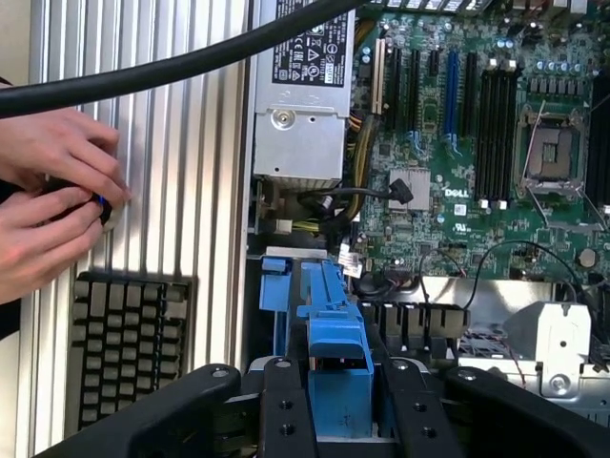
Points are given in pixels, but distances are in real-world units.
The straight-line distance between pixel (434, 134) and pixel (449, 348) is 23 centimeters.
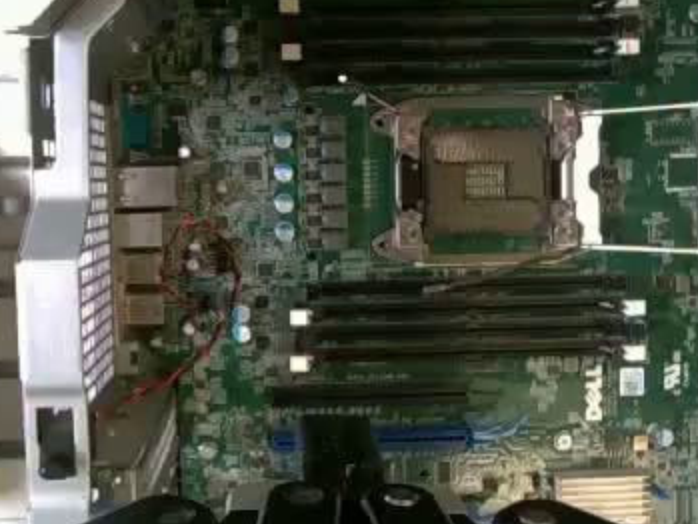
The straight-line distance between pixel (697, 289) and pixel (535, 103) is 12 centimeters.
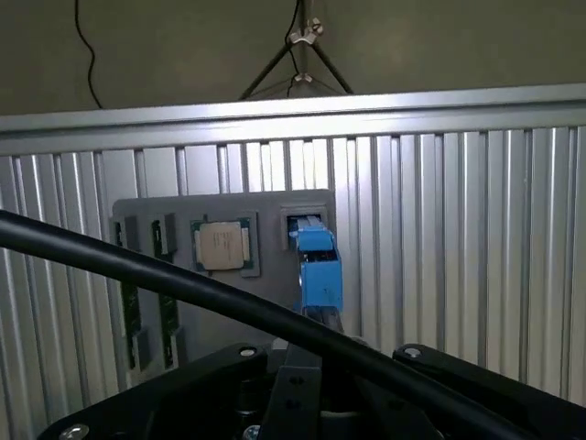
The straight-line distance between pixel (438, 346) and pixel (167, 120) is 34 centimeters.
